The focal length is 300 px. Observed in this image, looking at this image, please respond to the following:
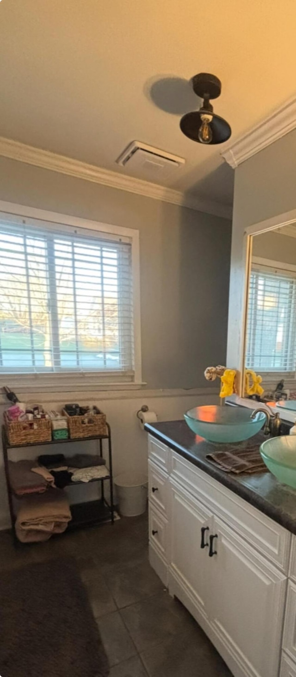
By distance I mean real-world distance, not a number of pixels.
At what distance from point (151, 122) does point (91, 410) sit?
1.74 m

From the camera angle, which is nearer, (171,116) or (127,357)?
(171,116)

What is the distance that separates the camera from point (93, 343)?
2.19 metres

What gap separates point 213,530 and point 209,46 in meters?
1.82

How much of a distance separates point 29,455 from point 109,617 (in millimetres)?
1032

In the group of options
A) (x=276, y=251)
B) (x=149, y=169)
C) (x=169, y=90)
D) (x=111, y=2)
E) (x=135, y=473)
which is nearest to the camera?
(x=111, y=2)

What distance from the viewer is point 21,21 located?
107cm

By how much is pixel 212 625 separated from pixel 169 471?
59 centimetres

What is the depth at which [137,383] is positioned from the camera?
2.33 metres

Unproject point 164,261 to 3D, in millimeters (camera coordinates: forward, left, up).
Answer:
(2381, -129, 605)

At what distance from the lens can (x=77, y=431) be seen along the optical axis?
6.41ft

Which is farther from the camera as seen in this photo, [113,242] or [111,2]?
[113,242]

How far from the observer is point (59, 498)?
6.34 feet

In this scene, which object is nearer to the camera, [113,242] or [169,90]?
[169,90]

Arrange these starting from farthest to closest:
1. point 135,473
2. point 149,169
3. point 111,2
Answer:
point 135,473 > point 149,169 > point 111,2

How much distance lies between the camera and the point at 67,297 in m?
2.09

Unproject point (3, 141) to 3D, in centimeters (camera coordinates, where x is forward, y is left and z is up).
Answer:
(175, 83, 113)

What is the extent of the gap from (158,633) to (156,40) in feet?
7.93

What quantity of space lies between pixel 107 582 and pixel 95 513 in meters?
0.51

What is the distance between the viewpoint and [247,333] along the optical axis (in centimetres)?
177

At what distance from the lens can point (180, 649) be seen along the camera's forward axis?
1.28 m

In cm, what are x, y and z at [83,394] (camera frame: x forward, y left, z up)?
(218, 46, -40)

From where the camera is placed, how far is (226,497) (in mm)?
1098
